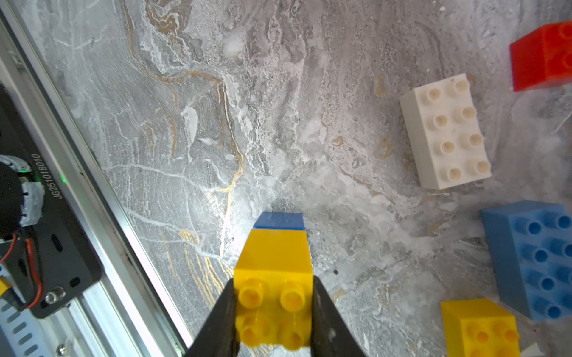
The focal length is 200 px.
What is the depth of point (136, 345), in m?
0.173
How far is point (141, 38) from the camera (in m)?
0.168
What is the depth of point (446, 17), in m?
0.146
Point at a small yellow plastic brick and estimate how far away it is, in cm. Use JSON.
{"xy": [273, 270], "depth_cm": 7.9}
